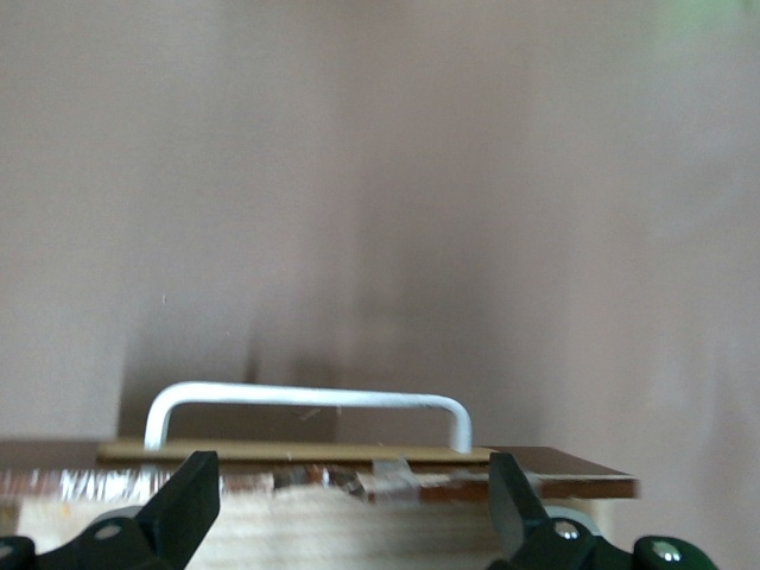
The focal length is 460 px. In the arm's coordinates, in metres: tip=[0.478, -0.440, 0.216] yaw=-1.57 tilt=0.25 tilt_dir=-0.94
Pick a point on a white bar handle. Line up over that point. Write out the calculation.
White bar handle: at (185, 392)
Spot straight below the gripper: (317, 380)
Offset right in the image ≈ -0.079 m
Offset up in the image ≈ 0.014 m (as if seen from straight overhead; perspective puts the point's pixel below the landing spot)
Image right, in the arm's axes = (cos(yaw), sin(yaw)) = (cos(-1.57), sin(-1.57)) = (0.001, -1.000)
Image up, in the arm's axes = (-sin(yaw), cos(yaw)) = (1.000, 0.001)
Move = offset right · image right + offset up · image up = -0.079 · (0.001, -1.000) + 0.014 · (1.000, 0.001) = (0.014, 0.079) m
Target = tip + move = (0.478, -0.440) + (0.014, 0.079) = (0.492, -0.361) m
Length of the move = √(0.014² + 0.079²) = 0.080 m
Already lined up (within 0.02 m)? 0.080 ≥ 0.02, so no
